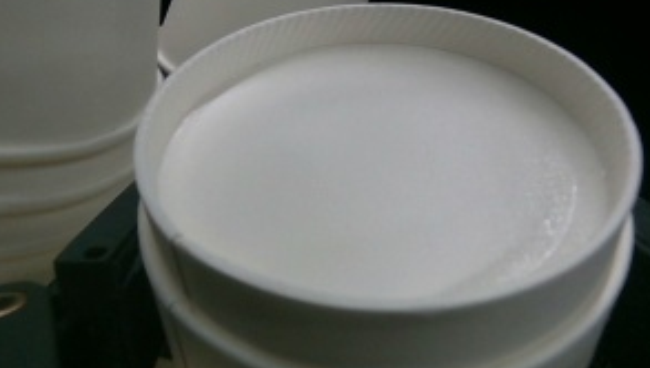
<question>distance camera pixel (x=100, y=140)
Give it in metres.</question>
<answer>I'd say 0.117 m.</answer>
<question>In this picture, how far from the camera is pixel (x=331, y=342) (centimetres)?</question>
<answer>Its depth is about 5.2 cm.</answer>
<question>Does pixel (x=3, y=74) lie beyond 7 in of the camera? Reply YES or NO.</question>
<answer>NO.</answer>
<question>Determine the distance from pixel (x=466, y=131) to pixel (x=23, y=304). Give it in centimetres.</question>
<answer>7.4 cm</answer>
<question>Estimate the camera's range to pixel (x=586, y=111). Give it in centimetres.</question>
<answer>Pixel (x=586, y=111) sits about 8.6 cm away.</answer>
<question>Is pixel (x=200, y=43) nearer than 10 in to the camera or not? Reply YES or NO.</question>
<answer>YES.</answer>
